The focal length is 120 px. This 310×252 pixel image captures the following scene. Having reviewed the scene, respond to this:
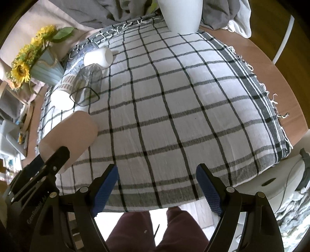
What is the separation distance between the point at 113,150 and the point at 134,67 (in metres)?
0.208

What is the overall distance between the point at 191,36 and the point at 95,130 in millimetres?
386

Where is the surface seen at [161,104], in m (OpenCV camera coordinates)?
(0.009, -0.055, 0.219)

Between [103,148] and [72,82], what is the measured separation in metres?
0.218

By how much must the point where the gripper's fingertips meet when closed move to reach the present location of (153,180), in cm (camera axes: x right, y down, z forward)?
(-0.6, 3.9, 5.2)

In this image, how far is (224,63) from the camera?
0.223 meters

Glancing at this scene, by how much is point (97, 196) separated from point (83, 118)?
16.3cm

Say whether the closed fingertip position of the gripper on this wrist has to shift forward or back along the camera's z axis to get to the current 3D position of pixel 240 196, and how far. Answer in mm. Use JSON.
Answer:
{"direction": "back", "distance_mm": 71}

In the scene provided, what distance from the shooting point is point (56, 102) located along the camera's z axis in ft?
0.773

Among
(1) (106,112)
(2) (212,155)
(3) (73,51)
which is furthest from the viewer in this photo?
(3) (73,51)

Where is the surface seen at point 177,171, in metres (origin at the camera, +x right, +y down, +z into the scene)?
(0.032, 0.059, 0.179)

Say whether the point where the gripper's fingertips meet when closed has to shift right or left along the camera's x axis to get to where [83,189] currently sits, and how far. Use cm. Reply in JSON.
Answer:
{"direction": "left", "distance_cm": 5.3}

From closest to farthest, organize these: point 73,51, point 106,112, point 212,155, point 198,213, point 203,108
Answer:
point 212,155 → point 203,108 → point 106,112 → point 73,51 → point 198,213

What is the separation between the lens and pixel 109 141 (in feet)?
0.710

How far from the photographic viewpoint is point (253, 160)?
0.156 m

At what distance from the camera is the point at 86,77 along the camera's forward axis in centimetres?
21.6

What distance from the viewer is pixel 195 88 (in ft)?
0.707

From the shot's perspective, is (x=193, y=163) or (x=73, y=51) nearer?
(x=193, y=163)

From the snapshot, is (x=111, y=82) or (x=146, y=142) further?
(x=111, y=82)

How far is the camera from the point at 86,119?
189 millimetres

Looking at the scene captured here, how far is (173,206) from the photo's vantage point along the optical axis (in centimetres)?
16.4

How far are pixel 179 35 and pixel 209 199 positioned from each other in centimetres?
42.3

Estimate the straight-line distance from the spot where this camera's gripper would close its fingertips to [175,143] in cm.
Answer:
7.3

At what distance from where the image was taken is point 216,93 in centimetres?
20.4

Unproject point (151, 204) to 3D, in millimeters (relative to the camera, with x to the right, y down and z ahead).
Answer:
(-8, 116, 170)

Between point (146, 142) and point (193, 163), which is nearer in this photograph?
point (193, 163)

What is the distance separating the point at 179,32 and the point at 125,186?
18.36 inches
